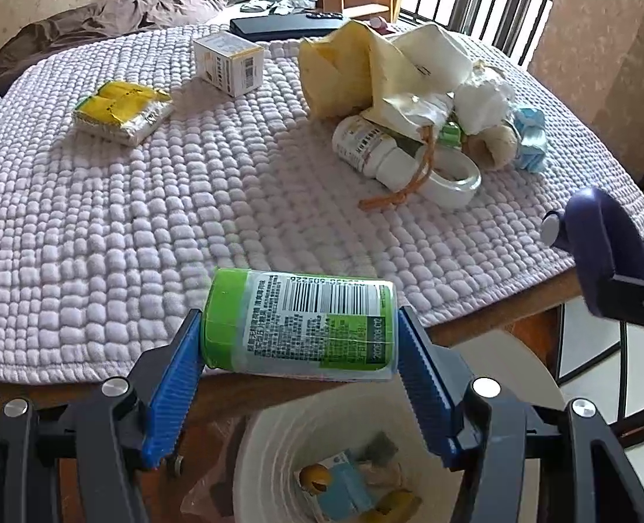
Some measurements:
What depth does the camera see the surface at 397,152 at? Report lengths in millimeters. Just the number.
209
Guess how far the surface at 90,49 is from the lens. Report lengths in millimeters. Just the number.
312
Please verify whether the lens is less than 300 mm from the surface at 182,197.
Yes
